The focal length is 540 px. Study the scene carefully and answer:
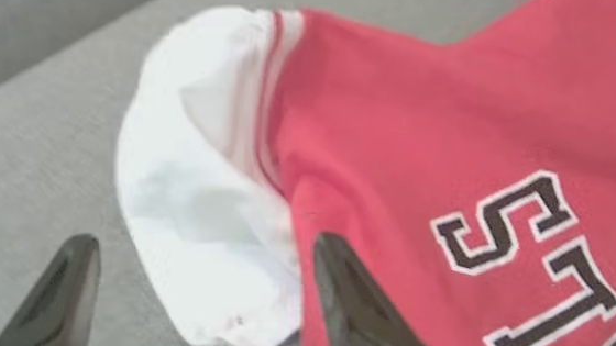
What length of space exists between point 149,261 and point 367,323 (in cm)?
11.3

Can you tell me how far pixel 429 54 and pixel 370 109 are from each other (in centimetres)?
2.9

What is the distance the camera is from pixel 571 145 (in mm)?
216

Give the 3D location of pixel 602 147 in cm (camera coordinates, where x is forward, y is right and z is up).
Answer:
(21.5, 10.5, 0.8)

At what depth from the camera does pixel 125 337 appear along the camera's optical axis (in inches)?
6.63

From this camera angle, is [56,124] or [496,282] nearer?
[496,282]

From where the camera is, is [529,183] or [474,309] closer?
[474,309]

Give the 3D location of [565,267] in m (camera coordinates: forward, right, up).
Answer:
(0.193, 0.084, -0.032)

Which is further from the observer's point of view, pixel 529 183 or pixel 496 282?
pixel 529 183

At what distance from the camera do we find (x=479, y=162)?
210 millimetres

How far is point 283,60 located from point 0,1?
0.26m

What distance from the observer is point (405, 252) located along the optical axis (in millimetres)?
164

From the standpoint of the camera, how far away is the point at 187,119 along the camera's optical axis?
16.5 centimetres

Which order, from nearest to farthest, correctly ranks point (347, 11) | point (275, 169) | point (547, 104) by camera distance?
point (275, 169), point (547, 104), point (347, 11)

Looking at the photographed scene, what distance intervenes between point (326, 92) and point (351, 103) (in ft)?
0.03

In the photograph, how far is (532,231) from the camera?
0.650 feet

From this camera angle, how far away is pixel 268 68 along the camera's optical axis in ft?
0.60

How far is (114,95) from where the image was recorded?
0.24 meters

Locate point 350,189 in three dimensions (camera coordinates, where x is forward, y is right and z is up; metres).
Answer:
(0.176, 0.013, -0.005)

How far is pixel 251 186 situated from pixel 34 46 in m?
0.27

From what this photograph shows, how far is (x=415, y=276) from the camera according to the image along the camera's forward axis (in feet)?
0.53

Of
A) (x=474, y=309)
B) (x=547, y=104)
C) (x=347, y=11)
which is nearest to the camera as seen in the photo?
(x=474, y=309)

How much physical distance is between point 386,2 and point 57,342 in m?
0.26
